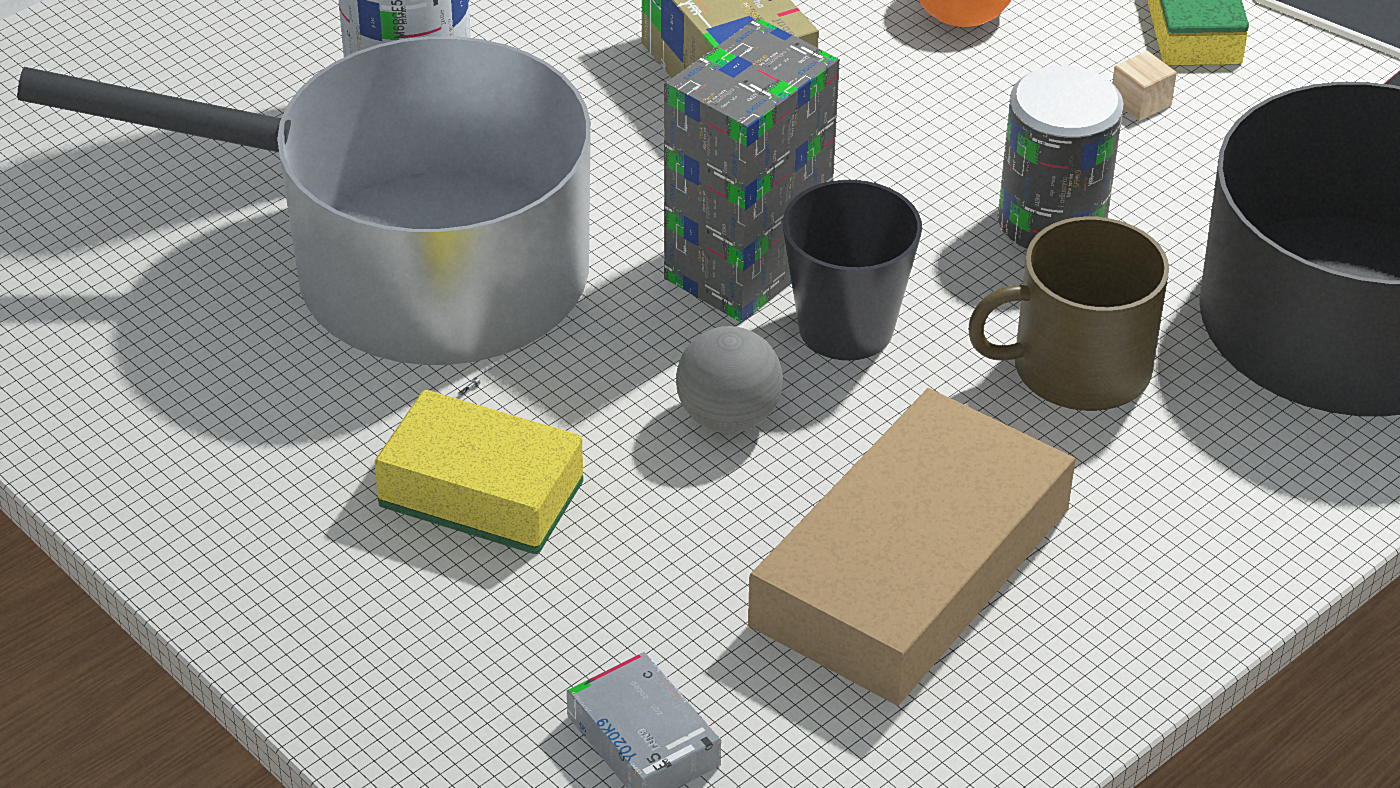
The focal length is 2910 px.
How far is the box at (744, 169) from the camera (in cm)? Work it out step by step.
Physical span ≈ 11.5 cm
Edges: (664, 165), (833, 174)
Apparent span = √((833 - 664)² + (174 - 165)²) = 169 px
Distance = focal length × physical span / apparent span = 2910 × 11.5 / 169 = 198.0 cm
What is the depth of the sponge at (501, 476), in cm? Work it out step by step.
Physical span ≈ 11.6 cm
Edges: (387, 442), (571, 498)
Apparent span = √((571 - 387)² + (498 - 442)²) = 192 px
Distance = focal length × physical span / apparent span = 2910 × 11.6 / 192 = 175.8 cm
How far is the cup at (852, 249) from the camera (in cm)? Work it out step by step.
Physical span ≈ 11.5 cm
Edges: (852, 180), (852, 359)
Apparent span = 359 - 180 = 179 px
Distance = focal length × physical span / apparent span = 2910 × 11.5 / 179 = 187.0 cm
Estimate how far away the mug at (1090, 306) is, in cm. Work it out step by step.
Physical span ≈ 12.2 cm
Edges: (1031, 389), (1143, 232)
Apparent span = √((1143 - 1031)² + (389 - 232)²) = 193 px
Distance = focal length × physical span / apparent span = 2910 × 12.2 / 193 = 183.9 cm
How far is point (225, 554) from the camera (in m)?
1.752
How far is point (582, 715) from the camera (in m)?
1.641
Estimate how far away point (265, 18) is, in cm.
213.9
